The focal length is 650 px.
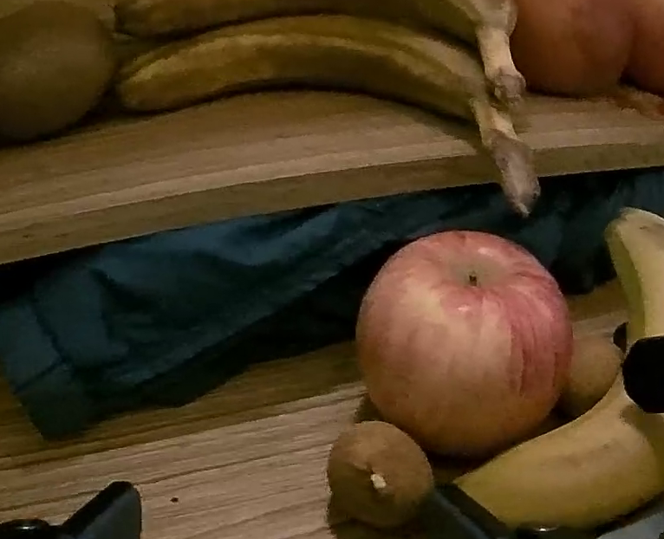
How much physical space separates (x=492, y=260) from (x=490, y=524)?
84 mm

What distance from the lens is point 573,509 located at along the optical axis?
14.5cm

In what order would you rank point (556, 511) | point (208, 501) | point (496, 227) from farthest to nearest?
1. point (496, 227)
2. point (208, 501)
3. point (556, 511)

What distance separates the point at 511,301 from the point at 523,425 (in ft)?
0.107

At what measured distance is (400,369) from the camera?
162mm

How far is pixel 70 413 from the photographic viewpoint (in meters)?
0.178

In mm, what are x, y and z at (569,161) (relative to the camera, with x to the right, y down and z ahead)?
(86, -40, 224)

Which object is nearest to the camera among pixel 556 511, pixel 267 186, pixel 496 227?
pixel 556 511

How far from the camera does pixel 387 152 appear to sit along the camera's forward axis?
0.207m

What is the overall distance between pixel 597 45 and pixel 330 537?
0.216 m

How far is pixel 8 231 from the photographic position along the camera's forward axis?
0.172m

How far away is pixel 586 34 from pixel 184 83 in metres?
0.161

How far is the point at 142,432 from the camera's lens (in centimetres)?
18.8

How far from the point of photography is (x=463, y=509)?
12.4 centimetres

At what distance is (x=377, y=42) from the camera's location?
0.234 m

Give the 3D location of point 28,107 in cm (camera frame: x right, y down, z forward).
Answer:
(-10.3, -5.8, 20.2)

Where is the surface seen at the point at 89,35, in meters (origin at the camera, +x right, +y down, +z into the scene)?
(-0.083, -0.084, 0.208)

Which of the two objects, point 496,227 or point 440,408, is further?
point 496,227

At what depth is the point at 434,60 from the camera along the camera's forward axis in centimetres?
22.1

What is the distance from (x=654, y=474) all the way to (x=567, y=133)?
0.433 ft

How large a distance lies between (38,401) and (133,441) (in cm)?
3.2

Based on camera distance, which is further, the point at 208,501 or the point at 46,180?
the point at 46,180

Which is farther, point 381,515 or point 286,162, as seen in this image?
point 286,162
